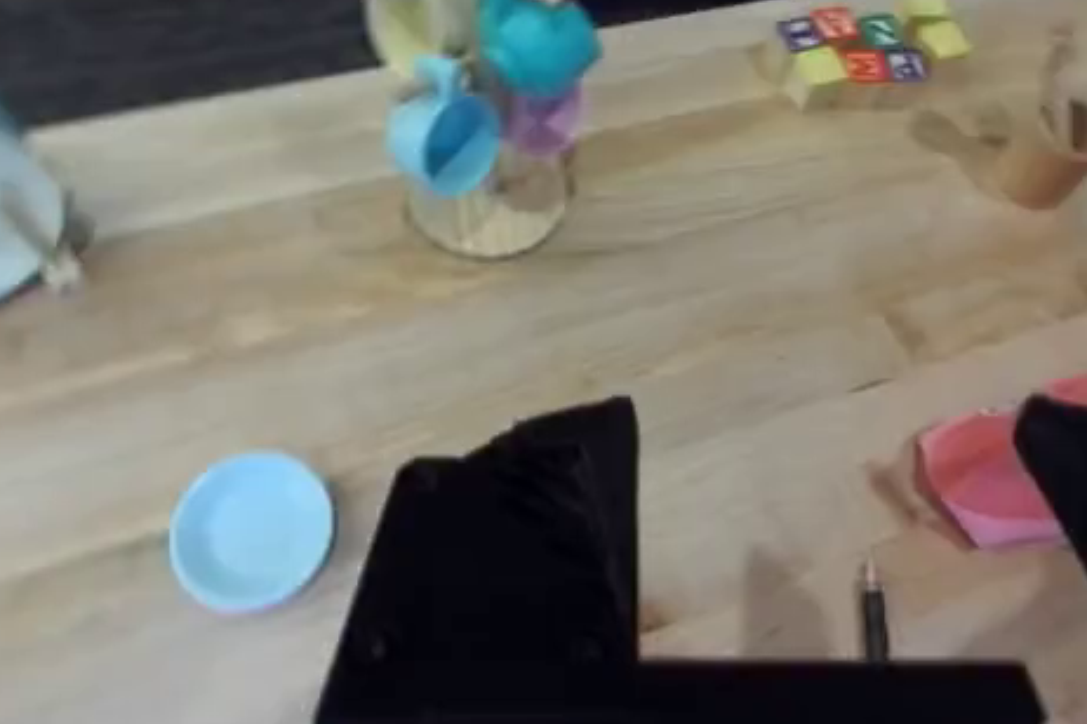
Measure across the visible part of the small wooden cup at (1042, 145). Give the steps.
Actual span ~ 5.7 cm
Endpoints: (1019, 122), (1079, 182)
Span in the image = sqrt((1079 - 1019)**2 + (182 - 122)**2) = 85 px
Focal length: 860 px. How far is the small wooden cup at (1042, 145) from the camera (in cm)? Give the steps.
Depth = focal length * actual span / span in the image = 860 * 5.7 / 85 = 57.7 cm
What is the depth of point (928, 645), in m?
0.480
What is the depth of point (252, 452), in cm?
47.2
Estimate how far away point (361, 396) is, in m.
0.493
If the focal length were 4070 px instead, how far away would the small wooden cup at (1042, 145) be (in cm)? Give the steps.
Depth = focal length * actual span / span in the image = 4070 * 5.7 / 85 = 272.9 cm
